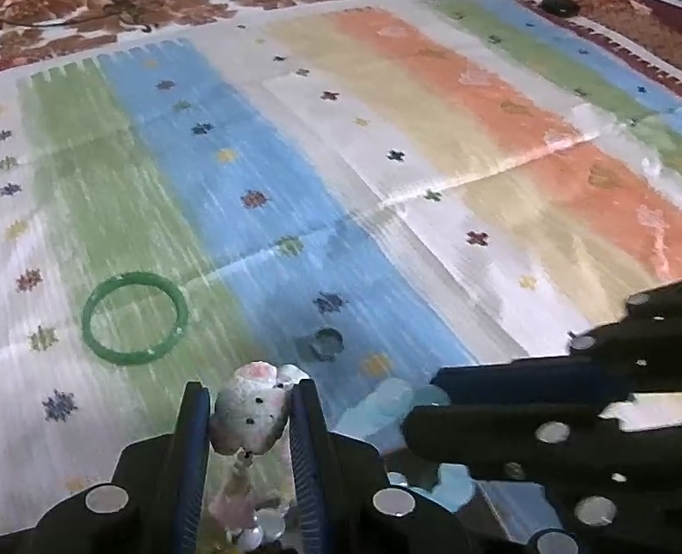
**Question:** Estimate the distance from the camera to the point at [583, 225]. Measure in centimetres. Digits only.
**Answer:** 45.3

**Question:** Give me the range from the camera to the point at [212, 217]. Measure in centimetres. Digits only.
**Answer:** 41.7

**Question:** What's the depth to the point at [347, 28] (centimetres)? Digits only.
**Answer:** 69.6

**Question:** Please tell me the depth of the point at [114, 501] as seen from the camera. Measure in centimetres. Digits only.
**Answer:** 7.3

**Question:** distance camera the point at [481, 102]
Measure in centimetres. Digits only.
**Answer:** 58.4

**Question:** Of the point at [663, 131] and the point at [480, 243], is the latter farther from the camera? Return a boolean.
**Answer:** false

